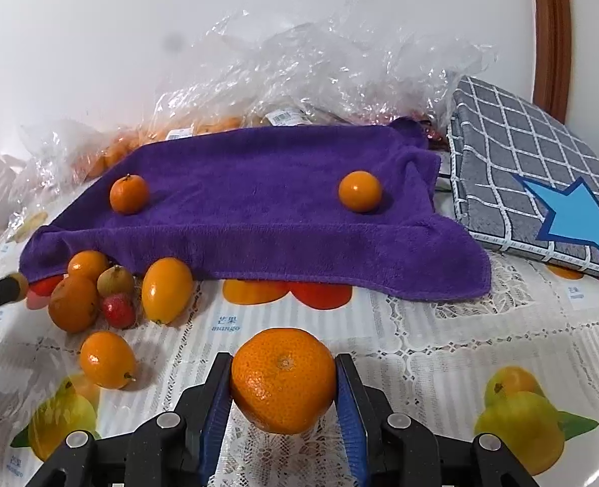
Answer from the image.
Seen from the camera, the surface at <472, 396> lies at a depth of 122 millimetres.
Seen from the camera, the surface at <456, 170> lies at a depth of 265 millimetres.
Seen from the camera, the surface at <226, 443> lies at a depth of 114 millimetres.
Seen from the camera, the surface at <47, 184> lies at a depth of 348 millimetres.
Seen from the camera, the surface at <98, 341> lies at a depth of 134 millimetres.
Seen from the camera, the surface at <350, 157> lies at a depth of 324 millimetres.
